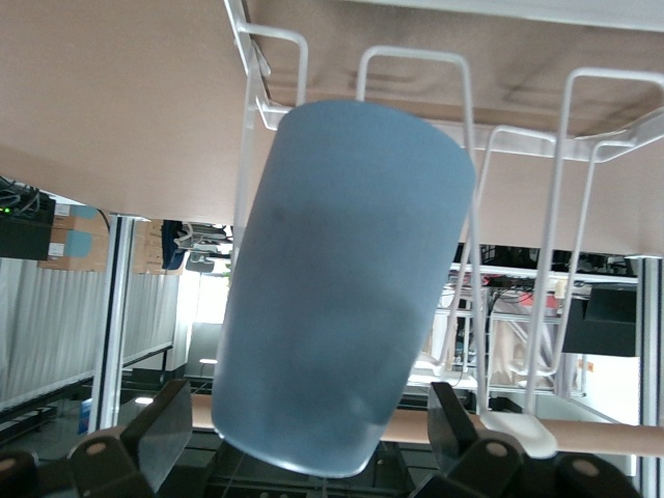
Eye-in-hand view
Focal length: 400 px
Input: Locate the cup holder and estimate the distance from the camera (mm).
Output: (467, 136), 200 millimetres
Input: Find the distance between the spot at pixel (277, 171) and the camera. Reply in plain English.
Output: About 129 millimetres from the camera.
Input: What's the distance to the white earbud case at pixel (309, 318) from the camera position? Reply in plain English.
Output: No white earbud case in view, so I can't say.
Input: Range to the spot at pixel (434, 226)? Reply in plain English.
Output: Approximately 124 millimetres.
